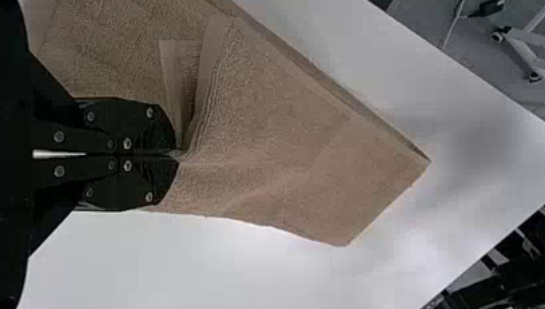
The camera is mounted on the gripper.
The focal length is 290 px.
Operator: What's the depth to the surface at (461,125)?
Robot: I'd say 39.7 cm.
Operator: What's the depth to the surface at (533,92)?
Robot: I'd say 157.0 cm.
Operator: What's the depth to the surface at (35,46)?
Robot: I'd say 22.3 cm.
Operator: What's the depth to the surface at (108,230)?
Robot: I'd say 34.9 cm.
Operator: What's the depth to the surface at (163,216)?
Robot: I'd say 35.8 cm.
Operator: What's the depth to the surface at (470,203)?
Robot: I'd say 52.1 cm.
